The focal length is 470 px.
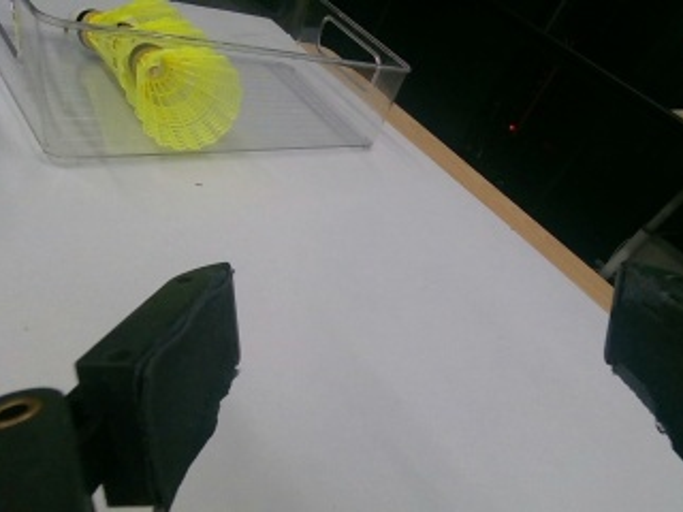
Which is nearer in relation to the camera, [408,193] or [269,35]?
[408,193]

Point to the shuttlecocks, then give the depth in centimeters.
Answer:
[169, 86], 26.4 centimeters

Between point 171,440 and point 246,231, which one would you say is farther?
point 246,231

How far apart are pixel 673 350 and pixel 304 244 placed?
0.756 ft

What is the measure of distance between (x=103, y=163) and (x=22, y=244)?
0.07 m

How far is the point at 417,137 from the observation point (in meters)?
0.52

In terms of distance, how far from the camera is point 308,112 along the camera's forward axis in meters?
0.34

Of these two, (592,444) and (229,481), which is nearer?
(229,481)

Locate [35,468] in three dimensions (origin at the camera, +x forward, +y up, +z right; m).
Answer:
(0.052, -0.023, -0.033)

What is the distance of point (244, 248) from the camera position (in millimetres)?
267

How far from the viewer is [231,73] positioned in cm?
27.9

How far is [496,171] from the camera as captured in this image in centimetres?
182.6

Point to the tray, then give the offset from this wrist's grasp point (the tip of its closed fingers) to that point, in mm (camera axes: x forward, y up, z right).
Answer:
[357,65], offset (219, 143, -7)

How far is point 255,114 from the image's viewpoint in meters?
0.32

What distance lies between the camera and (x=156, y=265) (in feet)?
0.78

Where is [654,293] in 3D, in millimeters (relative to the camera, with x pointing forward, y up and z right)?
(78, -7, 56)

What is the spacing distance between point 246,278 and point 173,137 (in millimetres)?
106

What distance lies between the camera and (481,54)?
4.542ft

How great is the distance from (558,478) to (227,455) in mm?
163
